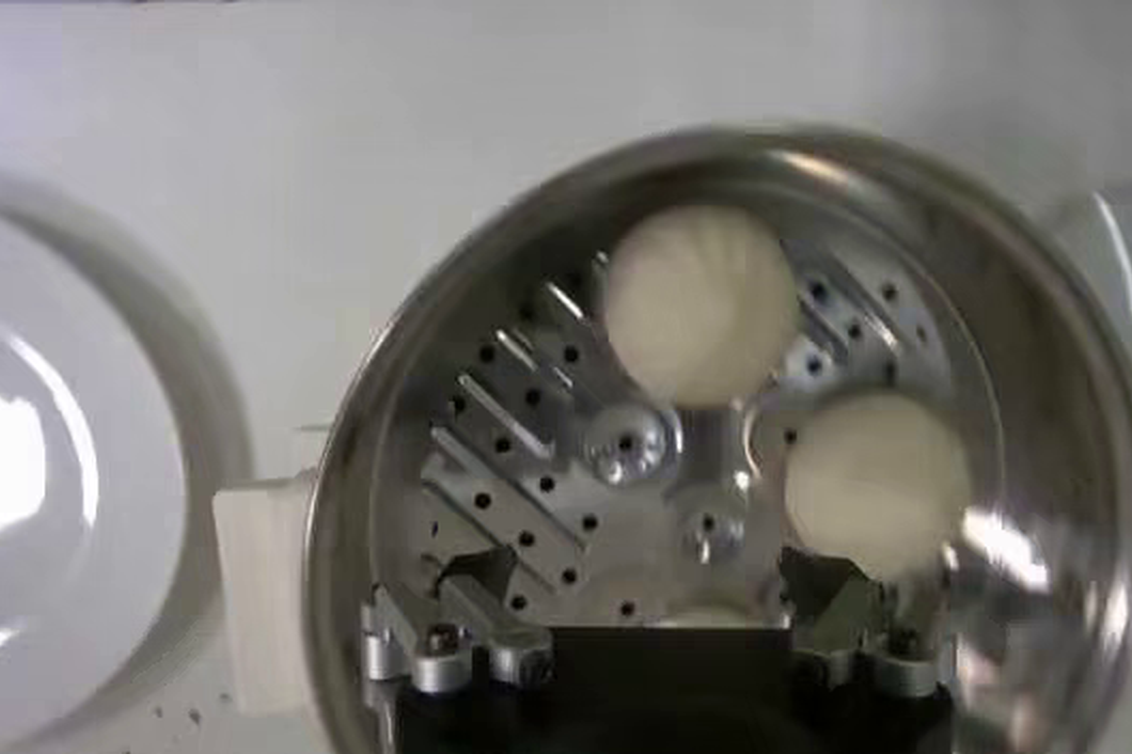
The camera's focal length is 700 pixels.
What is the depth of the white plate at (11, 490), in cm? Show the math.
Real size ≈ 26.9 cm
Edge pixels: (55, 255), (55, 718)
Apparent size = 718 − 255 = 463 px
Distance from the camera = focal length × real size / apparent size = 700 × 26.9 / 463 = 40.7 cm
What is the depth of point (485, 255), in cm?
20.9
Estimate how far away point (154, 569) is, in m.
0.40
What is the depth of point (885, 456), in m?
0.27
